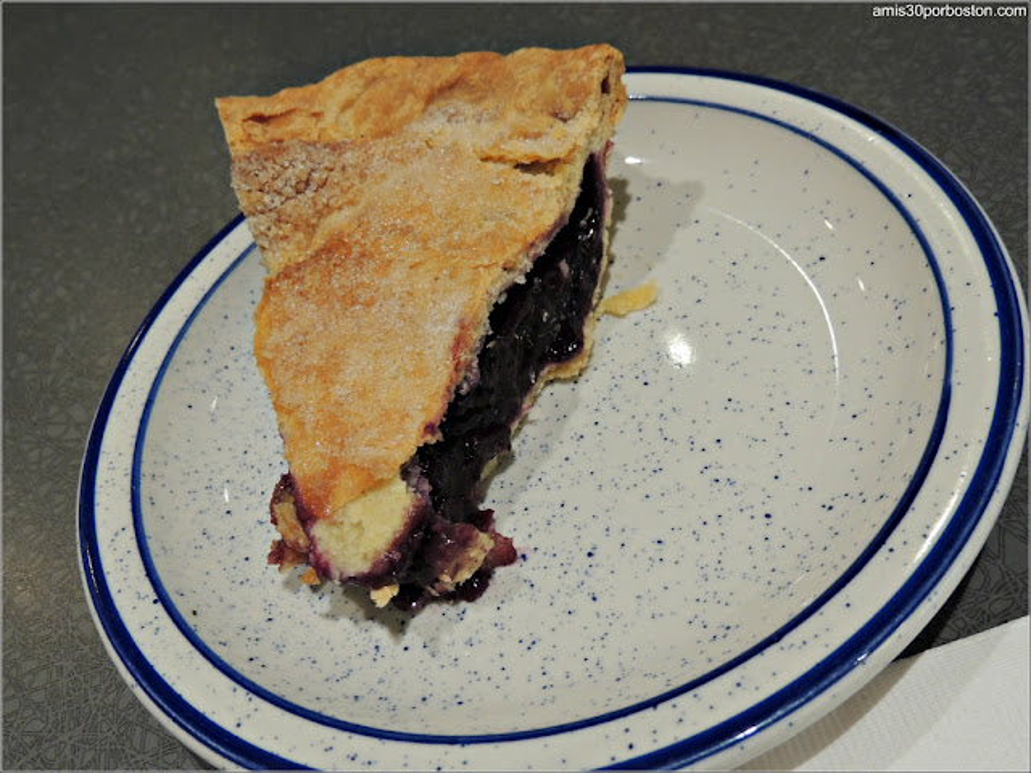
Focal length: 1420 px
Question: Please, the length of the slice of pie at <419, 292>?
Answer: 12.3 centimeters

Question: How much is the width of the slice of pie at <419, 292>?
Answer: 7.3 centimeters

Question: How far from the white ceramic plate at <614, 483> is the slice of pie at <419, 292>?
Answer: 6.0 centimeters

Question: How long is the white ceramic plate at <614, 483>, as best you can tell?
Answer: 20.6 centimeters

